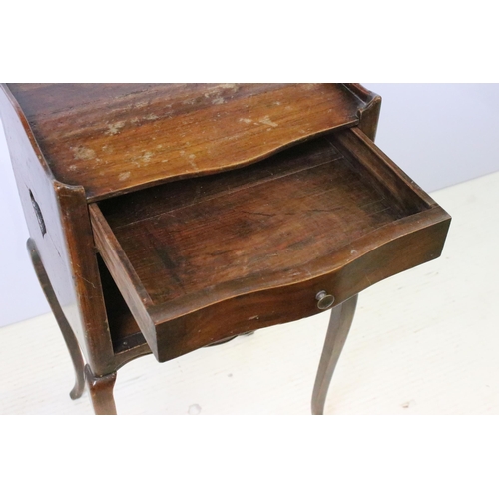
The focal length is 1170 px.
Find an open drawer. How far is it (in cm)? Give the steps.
Position in the image: (263, 242)
Edges: (114, 277), (431, 200)
Apparent span = √((431 - 114)² + (277 - 200)²) = 326 px
Real span ≈ 32.6 cm
Distance from the camera = focal length × real span / apparent span = 1170 × 32.6 / 326 = 117.0 cm
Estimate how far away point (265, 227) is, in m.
1.188
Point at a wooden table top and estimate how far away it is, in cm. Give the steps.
Position in the image: (173, 126)
Edges: (35, 138), (364, 108)
Apparent span = √((364 - 35)² + (138 - 108)²) = 330 px
Real span ≈ 33.3 cm
Distance from the camera = focal length × real span / apparent span = 1170 × 33.3 / 330 = 118.1 cm
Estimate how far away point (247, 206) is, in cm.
121.3
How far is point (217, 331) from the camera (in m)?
1.069
